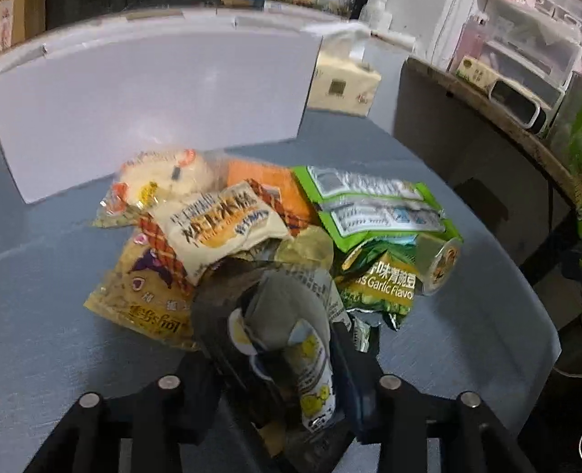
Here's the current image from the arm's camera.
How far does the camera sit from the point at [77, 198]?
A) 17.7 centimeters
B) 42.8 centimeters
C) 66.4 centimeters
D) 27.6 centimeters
A
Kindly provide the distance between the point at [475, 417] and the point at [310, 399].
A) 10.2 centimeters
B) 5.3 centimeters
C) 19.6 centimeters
B
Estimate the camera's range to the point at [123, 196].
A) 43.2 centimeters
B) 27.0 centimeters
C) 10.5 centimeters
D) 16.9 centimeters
D
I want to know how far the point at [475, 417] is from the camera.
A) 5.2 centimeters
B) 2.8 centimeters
A
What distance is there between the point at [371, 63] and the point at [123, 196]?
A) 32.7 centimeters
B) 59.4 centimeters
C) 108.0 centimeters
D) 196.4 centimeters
B
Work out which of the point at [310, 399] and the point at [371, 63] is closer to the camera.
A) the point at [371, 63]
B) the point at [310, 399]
B
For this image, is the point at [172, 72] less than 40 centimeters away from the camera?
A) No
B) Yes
B
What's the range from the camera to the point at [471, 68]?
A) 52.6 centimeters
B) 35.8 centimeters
A
